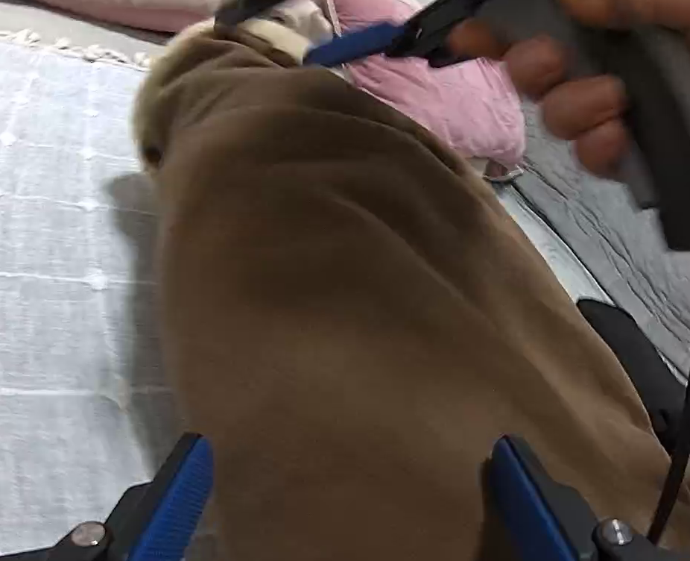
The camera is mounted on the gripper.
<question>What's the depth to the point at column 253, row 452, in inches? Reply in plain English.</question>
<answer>The point at column 253, row 452 lies at roughly 4.3 inches from the camera.</answer>
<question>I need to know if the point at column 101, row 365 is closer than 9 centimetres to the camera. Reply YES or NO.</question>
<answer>NO</answer>
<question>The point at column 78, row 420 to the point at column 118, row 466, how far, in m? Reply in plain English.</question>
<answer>Measured point to point, the point at column 78, row 420 and the point at column 118, row 466 are 0.023 metres apart.</answer>
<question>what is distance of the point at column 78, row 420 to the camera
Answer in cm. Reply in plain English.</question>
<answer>The distance from the camera to the point at column 78, row 420 is 13.9 centimetres.</answer>
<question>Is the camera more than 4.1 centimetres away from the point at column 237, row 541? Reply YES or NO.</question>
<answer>YES</answer>
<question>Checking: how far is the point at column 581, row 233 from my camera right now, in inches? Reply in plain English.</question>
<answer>The point at column 581, row 233 lies at roughly 45.6 inches from the camera.</answer>
